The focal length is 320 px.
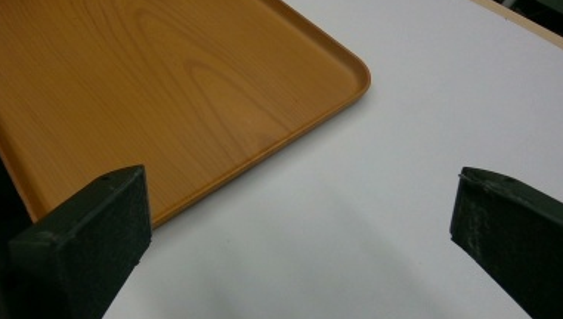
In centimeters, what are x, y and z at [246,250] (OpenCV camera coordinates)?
(-2.1, 5.3, 18.7)

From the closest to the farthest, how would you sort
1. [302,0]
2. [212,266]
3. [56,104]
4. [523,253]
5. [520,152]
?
[523,253] → [212,266] → [56,104] → [520,152] → [302,0]

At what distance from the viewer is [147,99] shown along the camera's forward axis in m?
0.24

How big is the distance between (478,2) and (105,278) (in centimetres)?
53.1

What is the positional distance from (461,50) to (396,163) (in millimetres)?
181

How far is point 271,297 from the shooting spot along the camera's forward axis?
0.571ft

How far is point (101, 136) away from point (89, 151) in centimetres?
1.3

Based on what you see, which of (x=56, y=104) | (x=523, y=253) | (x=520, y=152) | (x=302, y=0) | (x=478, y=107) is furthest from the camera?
(x=302, y=0)

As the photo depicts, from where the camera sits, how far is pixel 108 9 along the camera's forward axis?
0.963 ft

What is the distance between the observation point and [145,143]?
0.21 m

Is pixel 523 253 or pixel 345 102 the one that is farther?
pixel 345 102

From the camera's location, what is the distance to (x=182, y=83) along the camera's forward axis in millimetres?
251

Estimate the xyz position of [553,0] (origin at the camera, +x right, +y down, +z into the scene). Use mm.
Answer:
(1125, -659, 1356)

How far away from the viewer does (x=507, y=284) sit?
0.273ft

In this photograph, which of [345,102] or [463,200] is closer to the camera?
[463,200]

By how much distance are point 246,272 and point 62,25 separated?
267 mm

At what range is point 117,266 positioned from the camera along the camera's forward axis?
0.07 metres

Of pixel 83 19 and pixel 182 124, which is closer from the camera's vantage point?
pixel 182 124

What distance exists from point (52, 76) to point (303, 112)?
0.642ft

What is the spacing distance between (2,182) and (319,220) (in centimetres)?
19.5

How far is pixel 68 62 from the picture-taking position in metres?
0.25

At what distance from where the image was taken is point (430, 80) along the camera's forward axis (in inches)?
11.88

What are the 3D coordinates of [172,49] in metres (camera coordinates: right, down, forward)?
(-0.095, -0.095, 0.273)
